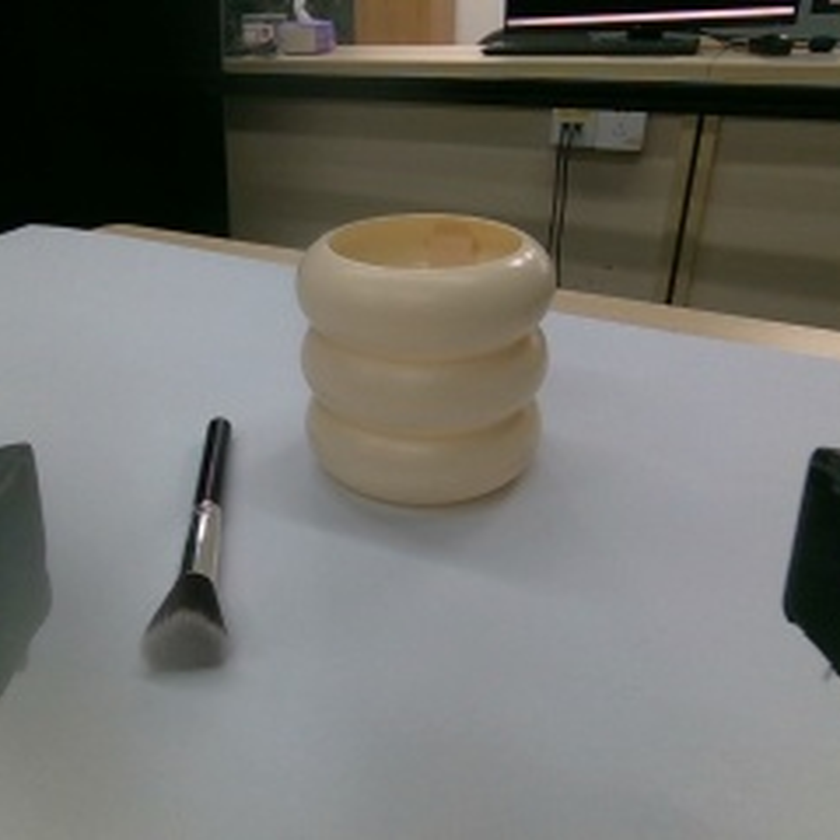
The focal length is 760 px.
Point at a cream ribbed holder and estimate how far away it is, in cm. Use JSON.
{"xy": [425, 288], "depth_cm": 26.7}
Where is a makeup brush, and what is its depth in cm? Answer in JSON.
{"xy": [183, 645], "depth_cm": 24.7}
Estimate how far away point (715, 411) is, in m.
0.378
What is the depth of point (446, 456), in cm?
29.6
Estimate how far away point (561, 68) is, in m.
1.154
